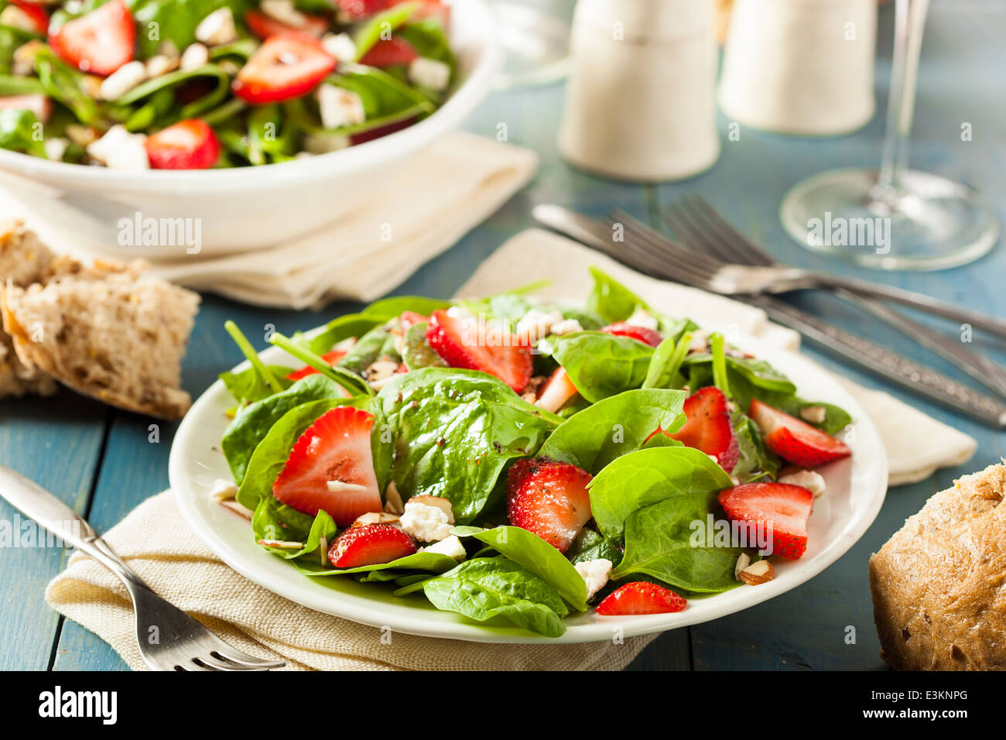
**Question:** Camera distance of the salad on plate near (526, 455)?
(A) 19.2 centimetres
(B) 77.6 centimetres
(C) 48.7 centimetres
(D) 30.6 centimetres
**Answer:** C

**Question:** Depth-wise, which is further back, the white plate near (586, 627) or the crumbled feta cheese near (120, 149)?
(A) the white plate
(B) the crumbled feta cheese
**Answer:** B

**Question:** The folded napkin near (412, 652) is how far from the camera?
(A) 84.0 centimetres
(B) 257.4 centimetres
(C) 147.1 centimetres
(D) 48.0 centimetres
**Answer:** D

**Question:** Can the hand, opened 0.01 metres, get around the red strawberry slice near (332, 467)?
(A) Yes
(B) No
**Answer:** B

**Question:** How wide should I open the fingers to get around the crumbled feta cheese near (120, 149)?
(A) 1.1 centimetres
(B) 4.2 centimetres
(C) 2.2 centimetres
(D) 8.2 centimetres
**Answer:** C

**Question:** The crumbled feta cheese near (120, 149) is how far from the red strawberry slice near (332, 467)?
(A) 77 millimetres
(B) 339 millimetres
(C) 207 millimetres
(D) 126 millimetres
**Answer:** C

